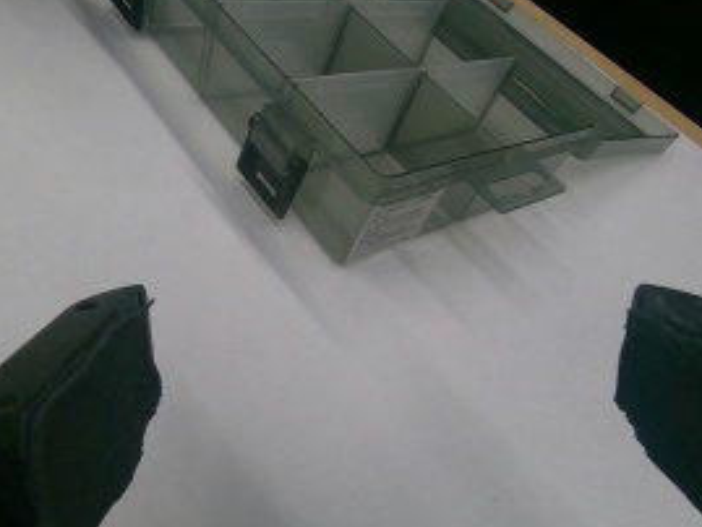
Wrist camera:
Q: distance between the spot at pixel (531, 395) and the spot at pixel (677, 285)?
[a] 3 inches
[b] 5 inches
[b]
is the spot at pixel (348, 178) more distant from the lens than the spot at pixel (541, 189)
[a] No
[b] Yes
[a]
If you measured from the camera, would the spot at pixel (531, 395) or the spot at pixel (56, 37) be closer?
[a] the spot at pixel (531, 395)
[b] the spot at pixel (56, 37)
[a]
For this image, is the spot at pixel (677, 285) less than 5 inches away from the camera?
[a] No
[b] Yes
[a]
Say the depth of the spot at pixel (604, 366).
[a] 16 inches
[b] 8 inches
[b]
